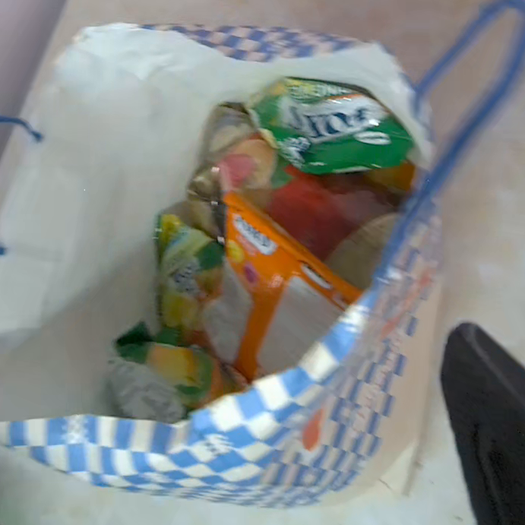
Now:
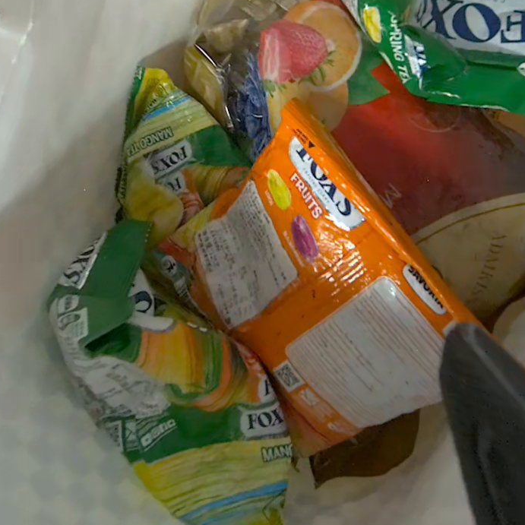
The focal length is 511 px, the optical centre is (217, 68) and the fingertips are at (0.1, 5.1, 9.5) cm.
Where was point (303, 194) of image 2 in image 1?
[245, 245]
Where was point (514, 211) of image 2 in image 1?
[384, 225]
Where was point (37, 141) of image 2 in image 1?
[92, 255]
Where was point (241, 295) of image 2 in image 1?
[232, 341]
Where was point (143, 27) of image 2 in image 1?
[156, 190]
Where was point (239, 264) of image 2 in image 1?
[229, 320]
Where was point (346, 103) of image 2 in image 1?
[270, 190]
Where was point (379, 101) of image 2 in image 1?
[290, 184]
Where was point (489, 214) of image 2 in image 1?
[369, 232]
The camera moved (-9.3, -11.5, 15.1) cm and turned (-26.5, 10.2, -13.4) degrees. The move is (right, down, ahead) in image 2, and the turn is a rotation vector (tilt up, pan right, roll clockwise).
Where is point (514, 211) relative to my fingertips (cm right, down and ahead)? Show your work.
In image 1: (384, 225)
Lens distortion: small
Without the rotation = (384, 225) rotated by (26.5, -10.2, 13.4) degrees = (272, 5)
Shift in x = 272 - 514 = -242 px
Pixels from centre = 272 - 217 = 55 px
Depth = (focal length * move right - pixels from centre * move ahead) / shift = (511 * (-9.3) - 55 * 15.1) / (-242) = (-4752.3 - 830.5) / (-242) = -5582.8 / (-242) = 23.1 cm
Right of the camera: about 13.5 cm
Down from the camera: about 6.0 cm
Offset = (right, down, depth) - fingertips = (13.5, 6.0, 23.1) - (0.1, 5.1, 9.5) = (13.4, 0.9, 13.6) cm
Is that point where the fingertips would close? no
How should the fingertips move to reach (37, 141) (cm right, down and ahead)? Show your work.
In image 1: (92, 255)
Lens distortion: small, but non-square pixels can throw off triangulation
Depth: about 23.5 cm
Right of the camera: about -8.3 cm
Down from the camera: about 3.1 cm
Offset = (right, down, depth) - fingertips = (-8.3, 3.1, 23.5) - (0.1, 5.1, 9.5) = (-8.4, -2.0, 14.0) cm
Is that point where the fingertips would close? no
